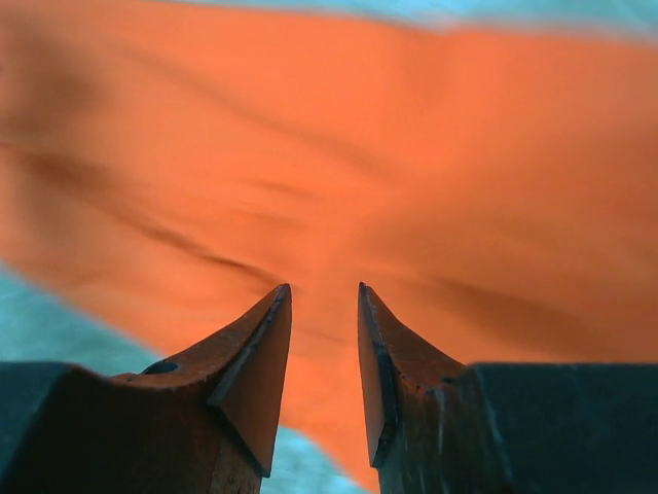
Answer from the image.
Question: Depth check: which is nearer the camera, the spot at pixel (571, 263) or the spot at pixel (141, 19)?
Answer: the spot at pixel (571, 263)

Question: Which has the larger depth value, the spot at pixel (239, 205) or the spot at pixel (242, 378)?
Answer: the spot at pixel (239, 205)

Question: Depth estimate for the spot at pixel (129, 290), please.
Answer: ~0.272 m

Question: Can you tell how far the spot at pixel (141, 274) is from the camera?
Answer: ~0.262 m

Question: Is the spot at pixel (110, 93) out past 0.6 m from the camera?
Answer: no

Question: I'm wondering how far the spot at pixel (141, 274) is from the spot at pixel (110, 93).
Answer: ~0.115 m

